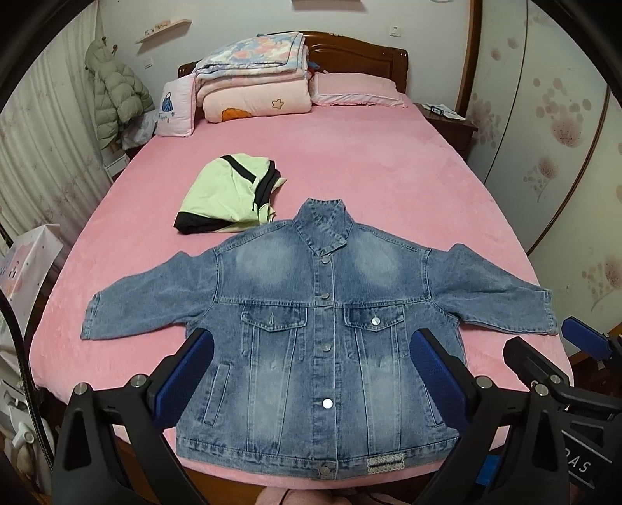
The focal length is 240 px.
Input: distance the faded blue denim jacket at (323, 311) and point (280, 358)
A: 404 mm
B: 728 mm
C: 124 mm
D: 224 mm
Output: C
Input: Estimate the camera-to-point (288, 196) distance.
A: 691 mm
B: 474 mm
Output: A
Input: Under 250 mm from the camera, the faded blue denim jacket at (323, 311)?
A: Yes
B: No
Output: B
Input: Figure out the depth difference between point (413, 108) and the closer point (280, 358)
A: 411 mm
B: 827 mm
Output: B
